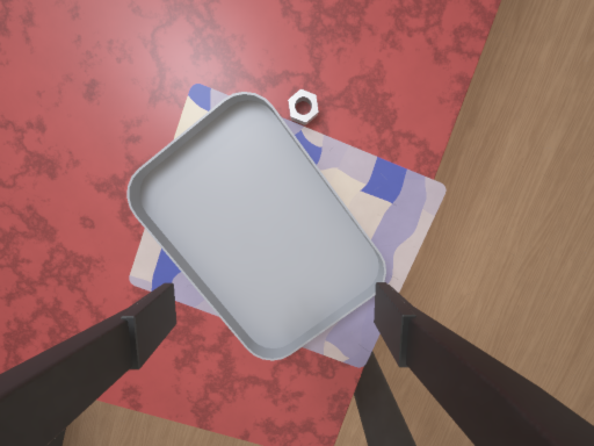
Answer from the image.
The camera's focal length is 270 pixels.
Identify whichever of pixel (6,162) and pixel (444,231) lies farther from the camera.
A) pixel (6,162)
B) pixel (444,231)
-> B
So how far away from us is the tray at (256,227) in this picture?
A) 71.7 centimeters
B) 312.8 centimeters
C) 34.4 centimeters
D) 149.8 centimeters
-> C
how far away is the nut at (309,100) from the camera in this shot
A) 3.4 centimeters
B) 31.6 centimeters
C) 7.1 centimeters
D) 15.0 centimeters
-> B
Camera-to-pixel (531,325) range?
A) 116.0 centimeters
B) 181.5 centimeters
-> A
How far is pixel (550,241) from the nut at (309,100)?
A) 91.6 centimeters
B) 189.4 centimeters
C) 131.7 centimeters
-> C
How far are pixel (444,231) and the tray at (256,227) from each other?
A) 100.5 centimeters
B) 188.8 centimeters
C) 53.5 centimeters
D) 354.7 centimeters
-> A
Can you tell how far pixel (567,404) is from the camera?
A) 121.1 centimeters
B) 41.5 centimeters
C) 59.3 centimeters
D) 84.7 centimeters
-> A
How far away does pixel (341,241) sit from the point where this was shot?
A) 64.8 centimeters
B) 121.3 centimeters
C) 34.6 centimeters
D) 227.2 centimeters
-> C
